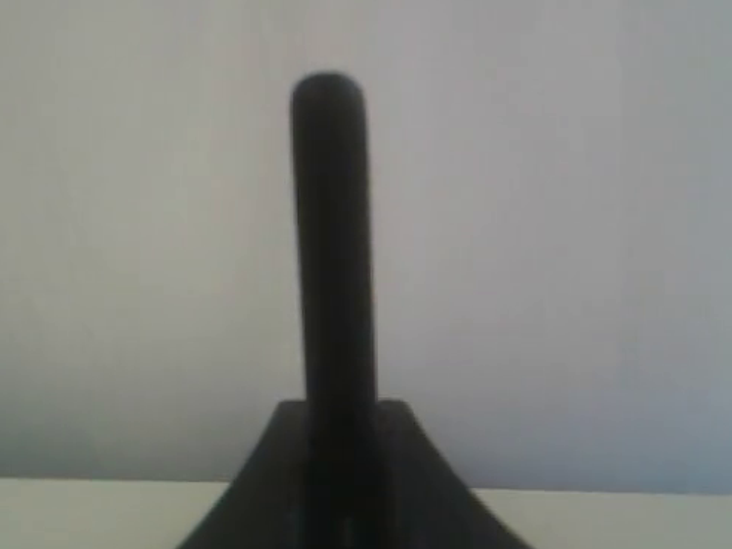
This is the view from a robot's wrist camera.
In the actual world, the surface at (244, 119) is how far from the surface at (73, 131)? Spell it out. fourteen centimetres
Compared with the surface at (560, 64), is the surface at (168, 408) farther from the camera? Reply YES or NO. YES
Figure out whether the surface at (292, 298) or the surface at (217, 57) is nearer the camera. the surface at (217, 57)
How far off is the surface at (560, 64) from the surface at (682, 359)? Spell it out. twenty-six centimetres
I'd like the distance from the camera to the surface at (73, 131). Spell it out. fifty-five centimetres
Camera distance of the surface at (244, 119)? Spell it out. fifty-three centimetres
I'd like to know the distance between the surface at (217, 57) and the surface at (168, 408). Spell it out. thirty-three centimetres
